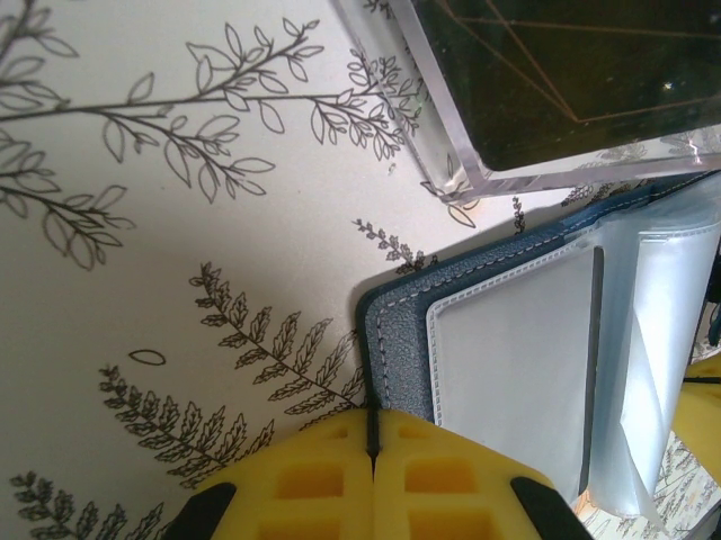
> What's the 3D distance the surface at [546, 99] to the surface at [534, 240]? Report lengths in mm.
46 mm.
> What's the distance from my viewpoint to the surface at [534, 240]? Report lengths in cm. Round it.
11 cm.
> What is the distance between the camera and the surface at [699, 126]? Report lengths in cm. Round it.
6 cm.
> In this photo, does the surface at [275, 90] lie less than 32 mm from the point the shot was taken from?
No.
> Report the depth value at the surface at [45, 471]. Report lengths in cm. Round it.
6 cm.
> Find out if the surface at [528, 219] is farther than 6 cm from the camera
Yes.
